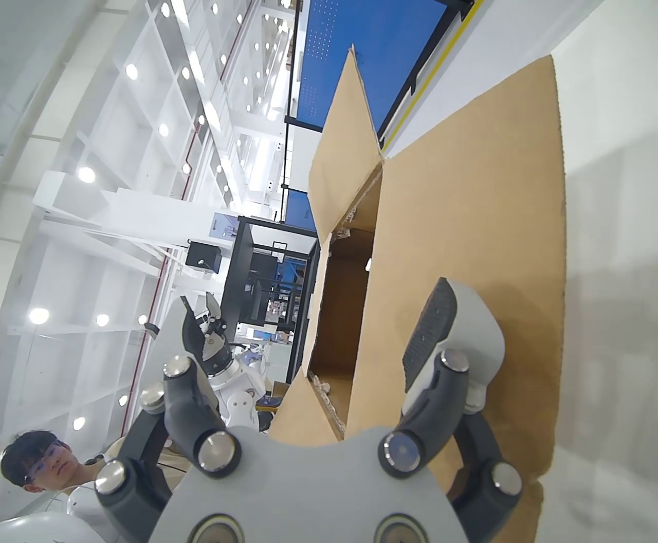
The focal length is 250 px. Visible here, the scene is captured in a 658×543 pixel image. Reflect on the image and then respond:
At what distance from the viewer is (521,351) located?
0.106 metres

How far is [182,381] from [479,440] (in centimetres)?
9.3

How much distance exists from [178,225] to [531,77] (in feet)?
14.421

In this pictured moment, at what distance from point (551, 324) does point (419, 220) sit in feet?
0.308

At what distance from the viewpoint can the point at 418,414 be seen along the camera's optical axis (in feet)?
0.221

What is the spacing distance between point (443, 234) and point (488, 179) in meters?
0.038

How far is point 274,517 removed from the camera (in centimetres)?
5.2

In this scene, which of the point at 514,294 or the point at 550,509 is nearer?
the point at 514,294

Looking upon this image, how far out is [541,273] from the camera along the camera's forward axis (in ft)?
0.346

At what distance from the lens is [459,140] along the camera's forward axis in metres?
0.150

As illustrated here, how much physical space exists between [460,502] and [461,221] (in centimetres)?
12.7

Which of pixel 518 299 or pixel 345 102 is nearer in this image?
pixel 518 299

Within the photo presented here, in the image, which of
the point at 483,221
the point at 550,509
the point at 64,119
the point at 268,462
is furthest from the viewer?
the point at 64,119

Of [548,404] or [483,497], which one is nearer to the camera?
[483,497]

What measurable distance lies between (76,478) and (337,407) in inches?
41.46

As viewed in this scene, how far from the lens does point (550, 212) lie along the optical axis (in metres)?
0.105

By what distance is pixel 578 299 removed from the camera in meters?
0.186

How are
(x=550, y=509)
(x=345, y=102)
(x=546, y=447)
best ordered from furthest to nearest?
(x=345, y=102)
(x=550, y=509)
(x=546, y=447)

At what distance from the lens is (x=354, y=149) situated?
25.9 centimetres

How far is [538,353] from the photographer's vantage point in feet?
0.330

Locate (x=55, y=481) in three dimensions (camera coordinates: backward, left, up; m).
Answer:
(-0.701, 0.819, -0.638)

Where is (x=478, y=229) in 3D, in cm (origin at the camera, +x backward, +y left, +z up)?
(-13.2, -8.7, 2.5)

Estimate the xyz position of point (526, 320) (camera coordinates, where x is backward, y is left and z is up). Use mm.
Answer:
(-106, -93, -20)
